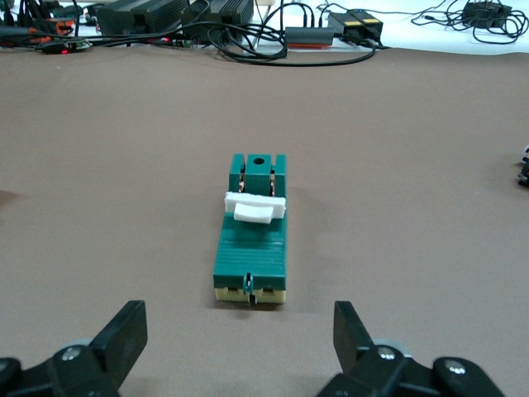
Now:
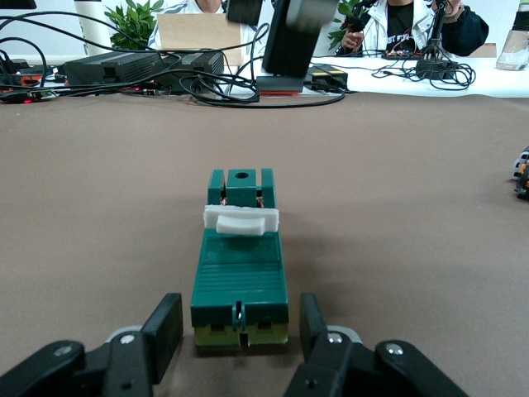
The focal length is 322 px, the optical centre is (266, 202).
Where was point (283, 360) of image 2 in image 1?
[281, 315]
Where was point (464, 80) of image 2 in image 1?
[514, 30]
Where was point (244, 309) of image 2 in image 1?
[252, 279]
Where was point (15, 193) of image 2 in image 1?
[68, 156]
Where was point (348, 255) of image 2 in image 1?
[346, 232]
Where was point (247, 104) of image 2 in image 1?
[274, 61]
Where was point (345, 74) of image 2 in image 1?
[380, 24]
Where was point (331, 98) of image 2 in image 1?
[360, 56]
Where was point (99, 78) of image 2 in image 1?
[130, 25]
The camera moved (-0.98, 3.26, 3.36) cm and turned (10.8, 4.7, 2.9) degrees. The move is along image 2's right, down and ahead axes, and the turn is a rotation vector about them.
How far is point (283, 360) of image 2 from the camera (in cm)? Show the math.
Same point in image 1: (281, 315)
Lens distortion: small
With the camera's turn undone = (281, 315) rotated by (-10.8, -4.7, -2.9) degrees = (263, 388)
Parallax in y = 388 - 360 = 28 px
Pixels from centre = 388 - 202 = 186 px
Depth = (focal length * move down - pixels from centre * move ahead) / parallax = (322 * 3.26 - 186 * 3.36) / 28 = (1049.72 - 624.96) / 28 = 424.76 / 28 = 15.2 cm
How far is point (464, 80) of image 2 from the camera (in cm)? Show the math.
Same point in image 1: (514, 30)
Lens distortion: small
With the camera's turn undone = (514, 30) rotated by (-10.8, -4.7, -2.9) degrees = (451, 99)
Parallax in y = 99 - 80 = 19 px
Pixels from centre = 99 - 202 = -103 px
Depth = (focal length * move down - pixels from centre * move ahead) / parallax = (322 * 3.26 - (-103) * 3.36) / 19 = (1049.72 - (-346.08)) / 19 = 1395.8 / 19 = 73.5 cm
